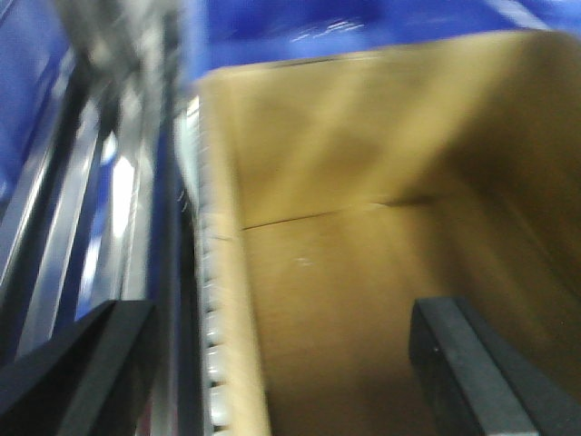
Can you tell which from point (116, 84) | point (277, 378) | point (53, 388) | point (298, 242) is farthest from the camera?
point (116, 84)

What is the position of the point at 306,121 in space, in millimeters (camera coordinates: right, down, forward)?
(25, -71, 414)

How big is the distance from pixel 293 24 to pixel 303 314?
0.63 metres

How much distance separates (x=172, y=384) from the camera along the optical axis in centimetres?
40.8

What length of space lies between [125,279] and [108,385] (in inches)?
16.86

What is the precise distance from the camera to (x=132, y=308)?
11.0 cm

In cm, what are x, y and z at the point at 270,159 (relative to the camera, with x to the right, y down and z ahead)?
(-1.0, -3.9, 44.8)

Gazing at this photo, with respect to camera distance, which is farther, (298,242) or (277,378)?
(298,242)

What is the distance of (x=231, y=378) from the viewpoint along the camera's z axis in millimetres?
183

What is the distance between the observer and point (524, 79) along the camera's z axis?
43.3cm

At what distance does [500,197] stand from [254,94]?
11.69 inches

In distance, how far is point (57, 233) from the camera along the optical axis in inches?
21.80

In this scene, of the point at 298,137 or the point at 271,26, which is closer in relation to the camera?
the point at 298,137

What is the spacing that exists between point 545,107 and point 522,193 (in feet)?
0.35

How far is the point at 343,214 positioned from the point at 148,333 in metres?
0.39

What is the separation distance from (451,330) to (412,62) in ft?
1.12

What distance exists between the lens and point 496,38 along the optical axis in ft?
1.31

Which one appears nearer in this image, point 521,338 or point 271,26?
point 521,338

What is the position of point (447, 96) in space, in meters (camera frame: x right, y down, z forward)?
(0.164, -0.099, 0.442)

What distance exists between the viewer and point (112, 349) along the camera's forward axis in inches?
3.85

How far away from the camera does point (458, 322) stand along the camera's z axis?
0.330 ft

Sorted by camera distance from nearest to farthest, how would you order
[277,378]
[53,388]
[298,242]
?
[53,388] → [277,378] → [298,242]

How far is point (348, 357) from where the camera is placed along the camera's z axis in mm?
406
